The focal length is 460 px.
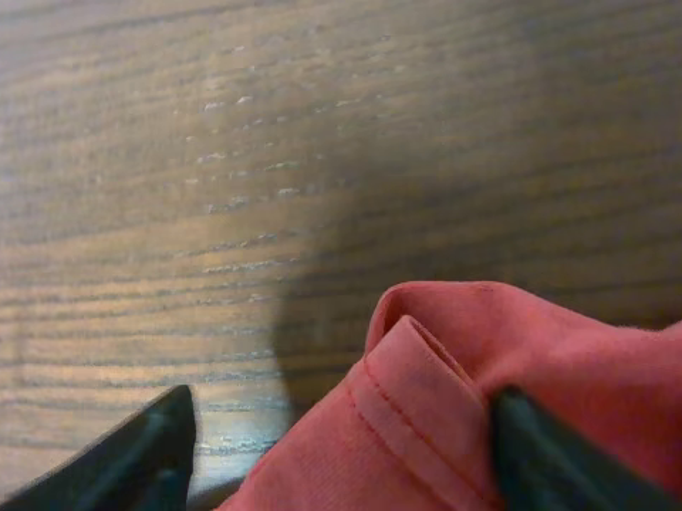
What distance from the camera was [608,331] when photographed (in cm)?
9.8

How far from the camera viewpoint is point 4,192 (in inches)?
5.97

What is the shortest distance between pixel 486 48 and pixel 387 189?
4.8cm

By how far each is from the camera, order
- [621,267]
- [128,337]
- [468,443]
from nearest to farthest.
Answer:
[468,443] → [621,267] → [128,337]

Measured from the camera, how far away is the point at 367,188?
0.420 ft

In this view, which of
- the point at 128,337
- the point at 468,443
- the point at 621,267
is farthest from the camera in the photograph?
the point at 128,337

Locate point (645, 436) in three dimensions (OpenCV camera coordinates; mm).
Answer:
(61, 36, 92)

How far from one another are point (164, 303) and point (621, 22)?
5.83 inches

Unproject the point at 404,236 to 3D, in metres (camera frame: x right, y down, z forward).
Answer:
(0.017, -0.005, 0.124)

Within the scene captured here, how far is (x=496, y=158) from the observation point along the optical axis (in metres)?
0.122

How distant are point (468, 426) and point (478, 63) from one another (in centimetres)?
9.5

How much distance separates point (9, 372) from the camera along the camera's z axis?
14.3 centimetres

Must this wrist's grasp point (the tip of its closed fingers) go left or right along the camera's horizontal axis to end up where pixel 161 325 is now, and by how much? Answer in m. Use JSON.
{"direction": "left", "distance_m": 0.052}

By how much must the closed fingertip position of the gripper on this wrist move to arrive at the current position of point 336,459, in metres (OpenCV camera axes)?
(-0.001, 0.006, -0.004)

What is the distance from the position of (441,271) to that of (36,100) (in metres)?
0.145

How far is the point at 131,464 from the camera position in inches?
2.65

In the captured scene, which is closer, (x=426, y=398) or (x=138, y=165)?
(x=426, y=398)

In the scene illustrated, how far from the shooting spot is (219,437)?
127mm

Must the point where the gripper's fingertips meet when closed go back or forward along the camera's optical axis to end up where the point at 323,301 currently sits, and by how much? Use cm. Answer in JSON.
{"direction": "forward", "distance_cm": 3.1}

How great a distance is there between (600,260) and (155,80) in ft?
0.458

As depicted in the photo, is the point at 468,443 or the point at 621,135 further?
the point at 621,135

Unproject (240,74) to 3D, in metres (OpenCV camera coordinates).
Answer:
(-0.030, -0.055, 0.140)

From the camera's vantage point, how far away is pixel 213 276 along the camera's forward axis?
13.4 cm

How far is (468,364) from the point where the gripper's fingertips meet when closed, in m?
0.031

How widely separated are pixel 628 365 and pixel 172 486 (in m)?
0.091

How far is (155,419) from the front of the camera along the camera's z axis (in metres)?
0.077
